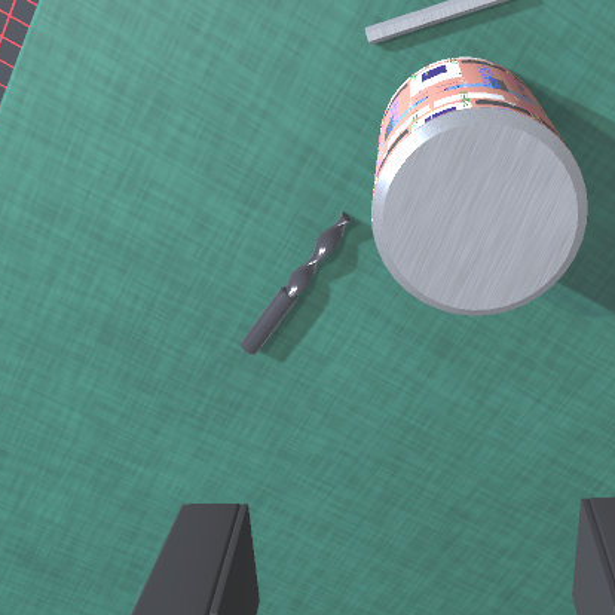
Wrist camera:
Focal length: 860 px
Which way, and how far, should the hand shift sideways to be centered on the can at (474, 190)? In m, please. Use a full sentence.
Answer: The left-right offset of the can at (474, 190) with respect to the end effector is 0.02 metres to the right.
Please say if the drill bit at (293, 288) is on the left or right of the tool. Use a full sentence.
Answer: From the hand's current position, the drill bit at (293, 288) is to the left.
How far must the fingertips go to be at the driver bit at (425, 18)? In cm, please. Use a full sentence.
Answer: The Euclidean distance from the gripper fingertips to the driver bit at (425, 18) is 30 centimetres.
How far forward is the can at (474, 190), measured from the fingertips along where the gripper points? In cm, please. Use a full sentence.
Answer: The forward distance from the fingertips along the gripper's axis to the can at (474, 190) is 19 centimetres.
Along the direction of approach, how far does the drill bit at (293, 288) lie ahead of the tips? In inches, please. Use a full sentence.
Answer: Measured along the approach axis, the fingertips are short of the drill bit at (293, 288) by 12 inches.
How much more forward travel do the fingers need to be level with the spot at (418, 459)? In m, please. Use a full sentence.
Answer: Only counting the approach direction, the spot at (418, 459) is forward of the fingertip plane by 0.31 metres.
